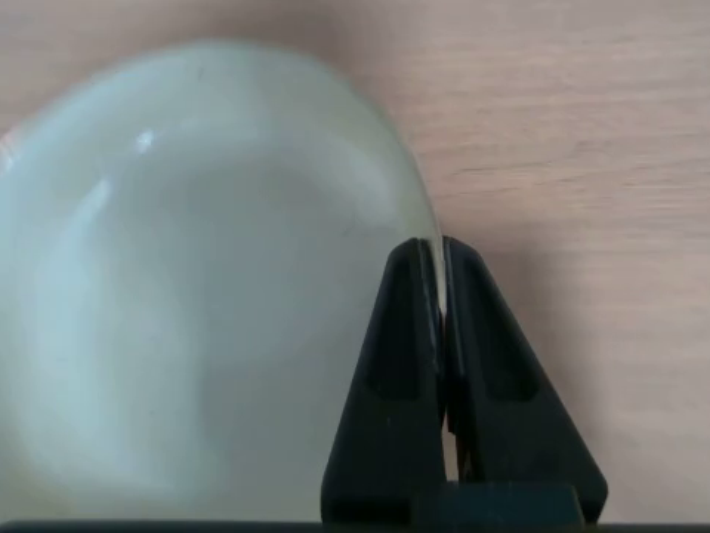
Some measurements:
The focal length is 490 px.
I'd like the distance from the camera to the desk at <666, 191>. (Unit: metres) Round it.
0.13 m
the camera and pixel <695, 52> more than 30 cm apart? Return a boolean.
false
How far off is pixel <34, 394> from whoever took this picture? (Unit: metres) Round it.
0.17 m
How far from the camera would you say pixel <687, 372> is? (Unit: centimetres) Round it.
11 cm
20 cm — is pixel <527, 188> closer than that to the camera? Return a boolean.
true
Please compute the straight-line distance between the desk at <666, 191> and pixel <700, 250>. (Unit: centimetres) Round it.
2 cm
